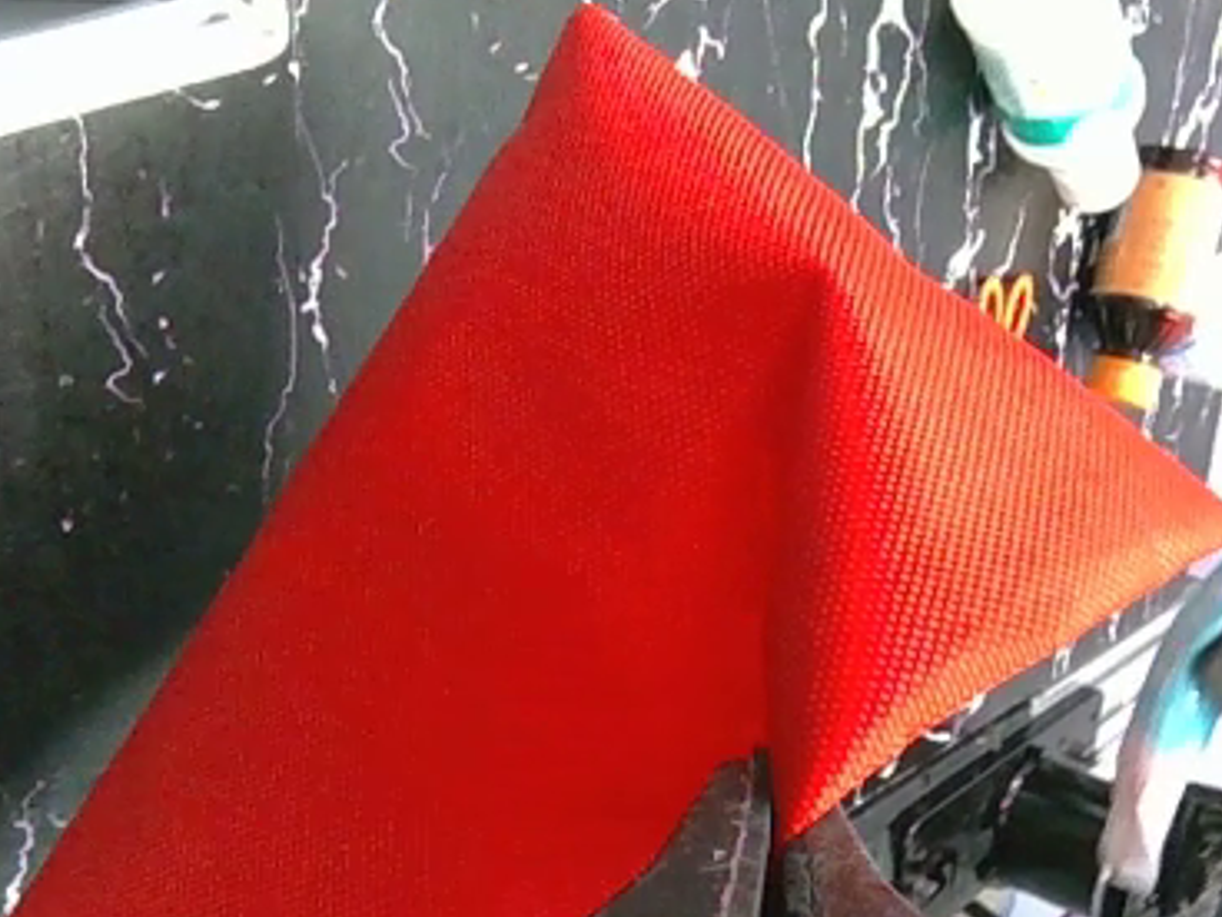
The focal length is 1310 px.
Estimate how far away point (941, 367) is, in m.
0.155
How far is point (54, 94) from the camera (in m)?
0.087
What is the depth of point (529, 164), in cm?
17.9
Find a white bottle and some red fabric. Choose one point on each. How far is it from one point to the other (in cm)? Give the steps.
White bottle: pixel (1037, 8), depth: about 37.3 cm
Red fabric: pixel (675, 490), depth: about 16.1 cm
Gap in the image plane: about 18.2 cm
Depth gap = 37.3 - 16.1 = 21.2 cm
Straight-line distance = sqrt(gap in the image plane^2 + depth gap^2) = sqrt(18.2^2 + 21.2^2) = 27.9 cm
